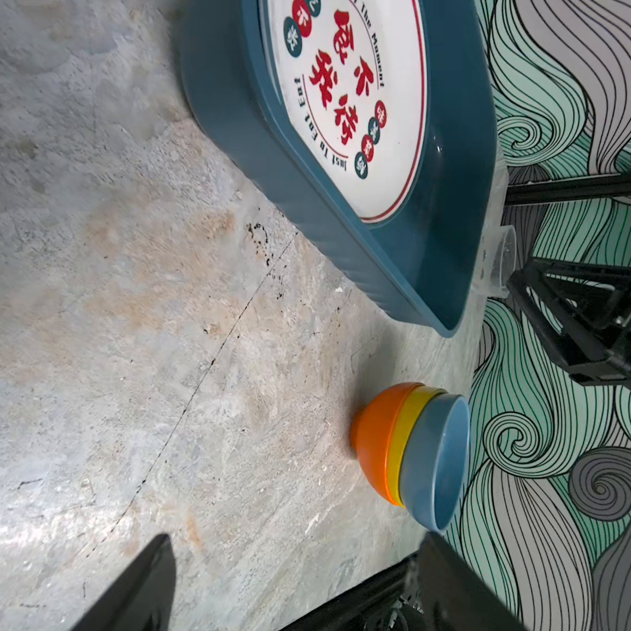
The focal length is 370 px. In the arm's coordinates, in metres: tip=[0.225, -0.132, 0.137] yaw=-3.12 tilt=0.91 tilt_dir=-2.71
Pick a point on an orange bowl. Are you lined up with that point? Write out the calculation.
Orange bowl: pixel (375, 420)
Where the gripper would land, going straight down: (82, 424)
Error right in the image ≈ 0.235 m
Error up in the image ≈ -0.057 m
Image right, in the arm's axes = (cos(yaw), sin(yaw)) = (cos(-3.12), sin(-3.12)) = (-1.000, -0.022)
Image up, in the arm's axes = (-sin(yaw), cos(yaw)) = (0.022, -1.000)
Move = error right × image right + error up × image up = 0.235 × (-1.000, -0.022) + (-0.057) × (0.022, -1.000) = (-0.236, 0.052) m
Goal = tip + move = (0.225, -0.132) + (-0.236, 0.052) = (-0.011, -0.080) m
Distance to move = √((-0.236)² + 0.052²) = 0.242 m
Lined up (within 0.02 m)? 0.242 ≥ 0.02, so no
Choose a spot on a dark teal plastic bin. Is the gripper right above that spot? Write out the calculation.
Dark teal plastic bin: pixel (408, 258)
Where the gripper would land, going straight down: (82, 424)
Error right in the image ≈ 0.353 m
Error up in the image ≈ 0.087 m
Image right, in the arm's axes = (cos(yaw), sin(yaw)) = (cos(-3.12), sin(-3.12)) = (-1.000, -0.022)
Image up, in the arm's axes = (-sin(yaw), cos(yaw)) = (0.022, -1.000)
Move = error right × image right + error up × image up = 0.353 × (-1.000, -0.022) + 0.087 × (0.022, -1.000) = (-0.351, -0.095) m
Goal = tip + move = (0.225, -0.132) + (-0.351, -0.095) = (-0.126, -0.227) m
Distance to move = √((-0.351)² + (-0.095)²) = 0.364 m
Lined up (within 0.02 m)? 0.364 ≥ 0.02, so no
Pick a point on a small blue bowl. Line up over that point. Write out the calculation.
Small blue bowl: pixel (437, 445)
Where the gripper would land, going straight down: (82, 424)
Error right in the image ≈ 0.226 m
Error up in the image ≈ -0.060 m
Image right, in the arm's axes = (cos(yaw), sin(yaw)) = (cos(-3.12), sin(-3.12)) = (-1.000, -0.022)
Image up, in the arm's axes = (-sin(yaw), cos(yaw)) = (0.022, -1.000)
Move = error right × image right + error up × image up = 0.226 × (-1.000, -0.022) + (-0.060) × (0.022, -1.000) = (-0.227, 0.055) m
Goal = tip + move = (0.225, -0.132) + (-0.227, 0.055) = (-0.002, -0.077) m
Distance to move = √((-0.227)² + 0.055²) = 0.234 m
Lined up to begin with (within 0.02 m)? 0.234 ≥ 0.02, so no
